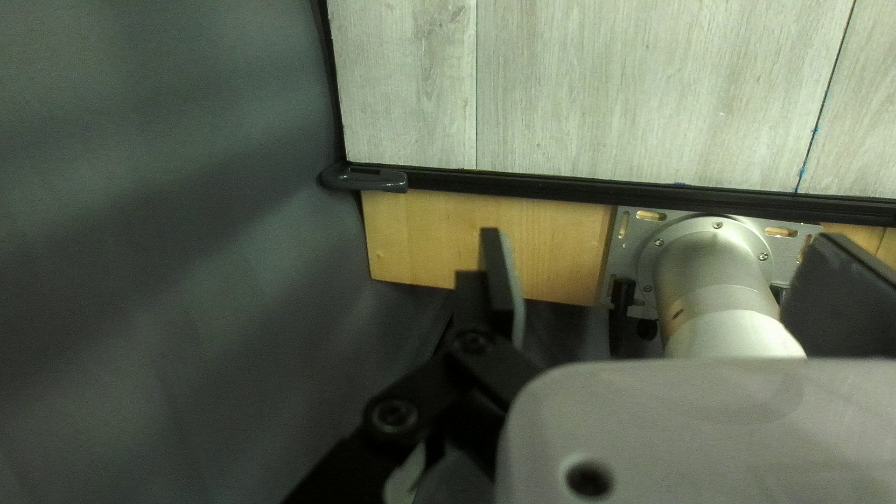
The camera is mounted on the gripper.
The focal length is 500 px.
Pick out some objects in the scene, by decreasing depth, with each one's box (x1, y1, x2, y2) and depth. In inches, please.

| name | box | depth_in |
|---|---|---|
| light wooden board | [363, 191, 614, 305] | 23.3 |
| light wooden board | [328, 0, 476, 168] | 20.1 |
| light wooden board | [477, 0, 852, 191] | 17.3 |
| light wooden board | [800, 0, 896, 198] | 17.0 |
| gray fabric curtain | [0, 0, 445, 504] | 15.2 |

